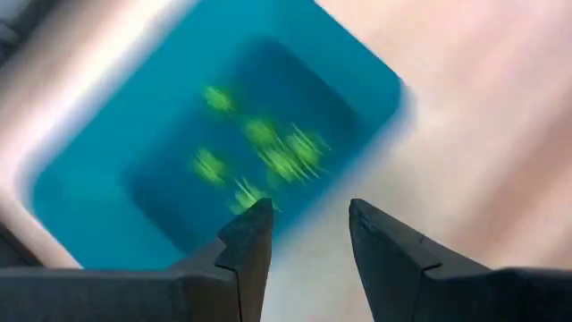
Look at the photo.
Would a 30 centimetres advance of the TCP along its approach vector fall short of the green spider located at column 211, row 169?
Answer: No.
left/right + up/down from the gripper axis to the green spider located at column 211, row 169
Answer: Left by 6.7 centimetres, down by 2.2 centimetres.
